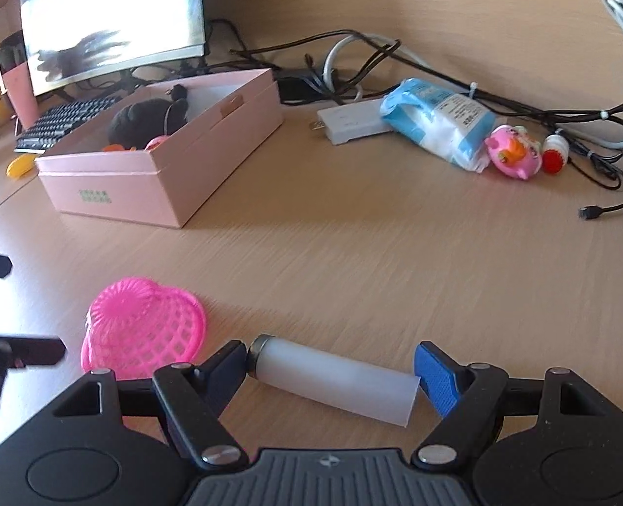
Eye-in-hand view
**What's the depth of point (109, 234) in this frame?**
Approximately 28.8 centimeters

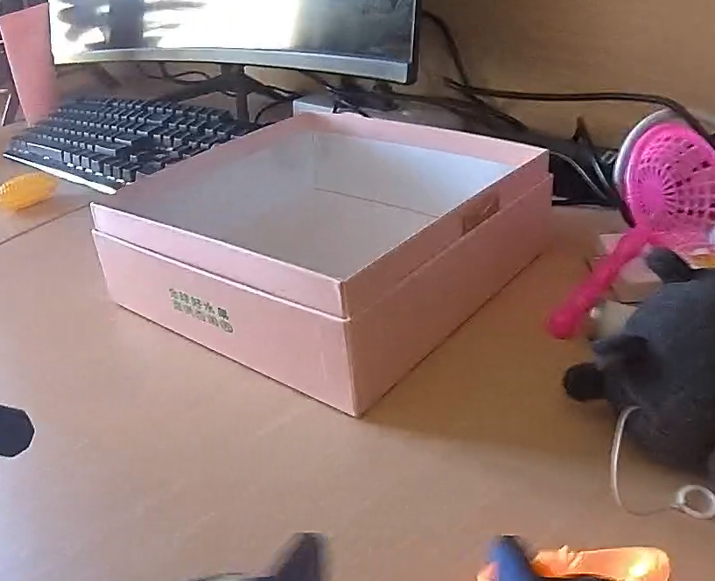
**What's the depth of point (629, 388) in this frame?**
Approximately 23.2 centimeters

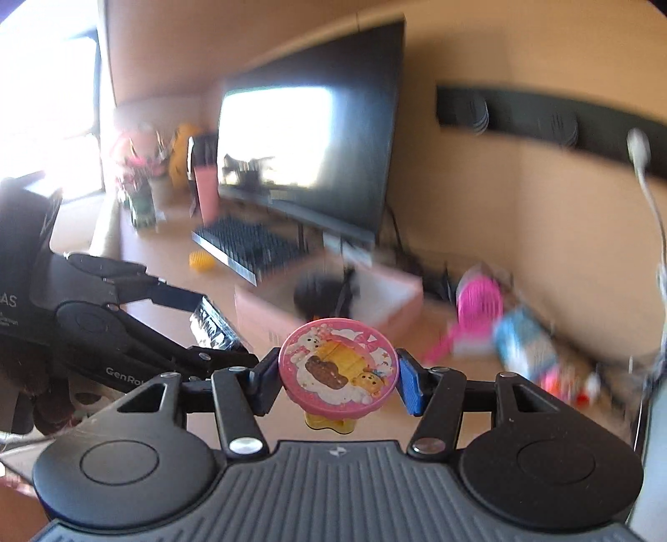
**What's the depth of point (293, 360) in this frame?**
Approximately 12.0 centimeters

